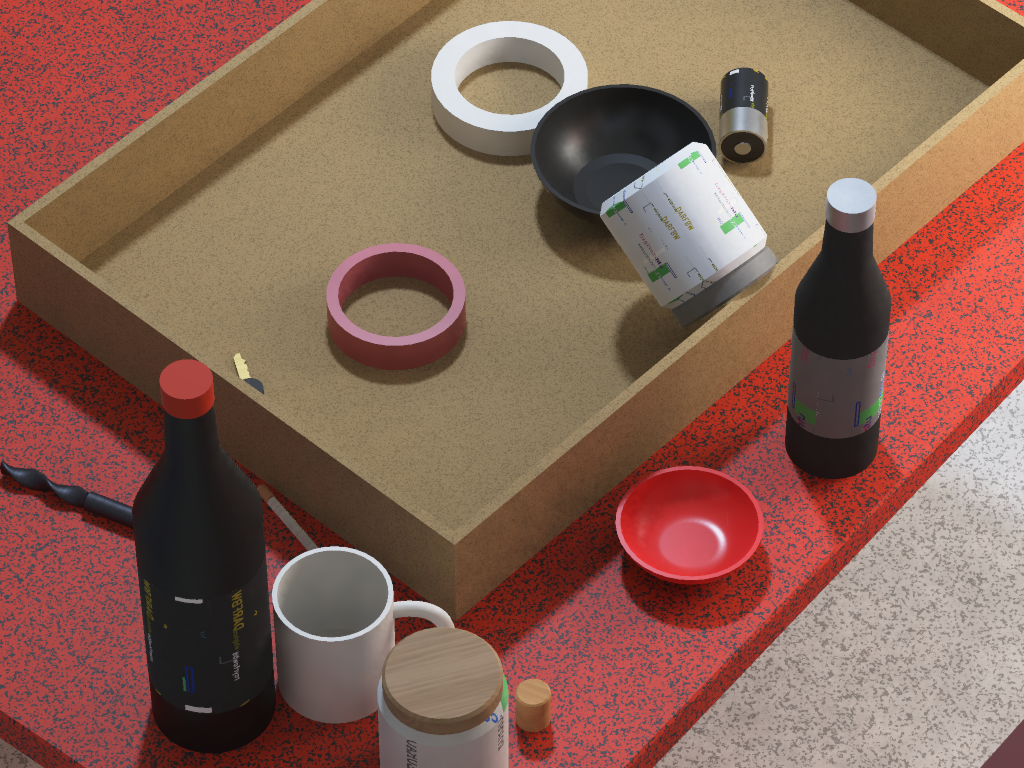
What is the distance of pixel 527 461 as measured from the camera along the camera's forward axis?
281.8cm

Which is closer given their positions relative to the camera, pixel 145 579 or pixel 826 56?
pixel 145 579

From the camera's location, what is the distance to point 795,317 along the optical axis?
273.2cm

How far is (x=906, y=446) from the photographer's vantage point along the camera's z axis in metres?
2.830

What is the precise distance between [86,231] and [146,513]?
433 mm

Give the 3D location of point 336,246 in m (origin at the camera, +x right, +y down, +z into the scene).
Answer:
(-0.118, -0.092, 2.943)

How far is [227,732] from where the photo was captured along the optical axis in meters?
2.655

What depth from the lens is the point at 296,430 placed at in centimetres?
274.1

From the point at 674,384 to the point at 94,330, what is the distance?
383mm

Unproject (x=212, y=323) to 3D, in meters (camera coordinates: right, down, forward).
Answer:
(-0.198, -0.040, 2.897)

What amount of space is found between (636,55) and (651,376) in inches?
14.55

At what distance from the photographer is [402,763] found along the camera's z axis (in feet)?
8.518

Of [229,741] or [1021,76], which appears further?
[1021,76]

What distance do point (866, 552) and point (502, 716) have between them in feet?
3.435

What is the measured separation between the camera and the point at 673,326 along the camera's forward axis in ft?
9.498

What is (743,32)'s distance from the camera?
10.100ft

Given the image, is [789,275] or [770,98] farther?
[770,98]
